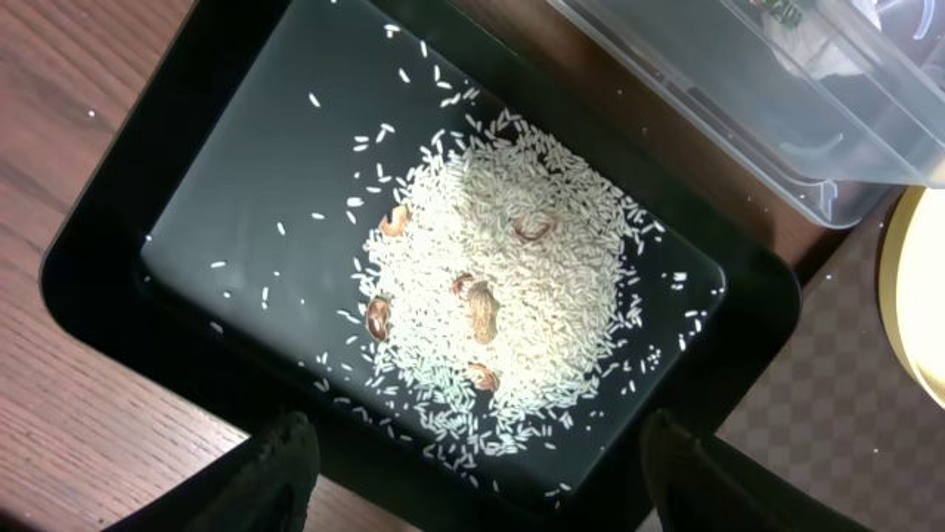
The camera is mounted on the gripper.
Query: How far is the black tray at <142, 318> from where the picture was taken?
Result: The z-distance from the camera to the black tray at <142, 318> is 213 mm.
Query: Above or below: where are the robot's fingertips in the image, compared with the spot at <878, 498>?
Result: The robot's fingertips appear above the spot at <878, 498> in the image.
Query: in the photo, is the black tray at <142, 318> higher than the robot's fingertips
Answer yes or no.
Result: Yes.
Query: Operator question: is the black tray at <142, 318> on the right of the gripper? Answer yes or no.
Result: No.
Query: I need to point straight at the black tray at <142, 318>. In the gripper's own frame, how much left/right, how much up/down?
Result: To line the gripper up with the black tray at <142, 318> in its own frame, it should move 149 mm to the left and 42 mm down.
